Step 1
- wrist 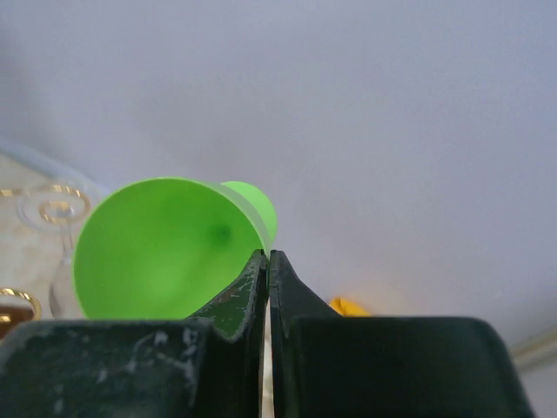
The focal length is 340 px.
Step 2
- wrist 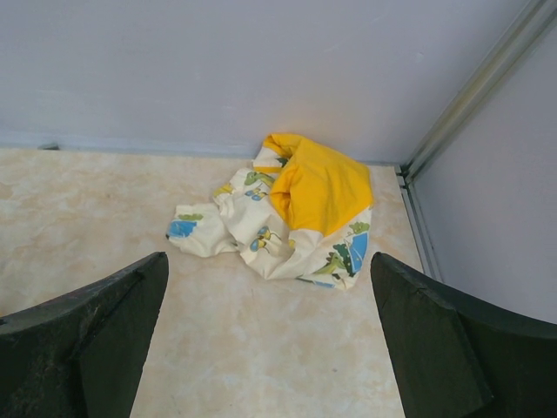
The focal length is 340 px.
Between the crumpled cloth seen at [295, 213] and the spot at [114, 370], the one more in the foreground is the spot at [114, 370].
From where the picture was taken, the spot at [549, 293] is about 39.9cm away.
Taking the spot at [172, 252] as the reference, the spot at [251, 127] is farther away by 8.3cm.
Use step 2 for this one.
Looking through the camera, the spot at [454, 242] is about 56.0cm away.
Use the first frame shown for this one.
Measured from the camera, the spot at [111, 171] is 61.9cm away.
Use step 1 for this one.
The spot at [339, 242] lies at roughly 54.5cm from the camera.
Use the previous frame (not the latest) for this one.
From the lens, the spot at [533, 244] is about 44.1cm away.
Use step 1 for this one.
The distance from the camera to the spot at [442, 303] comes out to 55.0cm.
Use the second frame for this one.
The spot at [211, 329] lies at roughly 44.7cm from the camera.
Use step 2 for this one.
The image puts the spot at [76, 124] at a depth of 54.3cm.
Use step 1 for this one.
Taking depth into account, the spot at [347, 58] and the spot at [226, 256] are 29.0cm apart.
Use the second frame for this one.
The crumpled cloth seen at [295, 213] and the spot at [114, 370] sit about 36.0cm from each other.
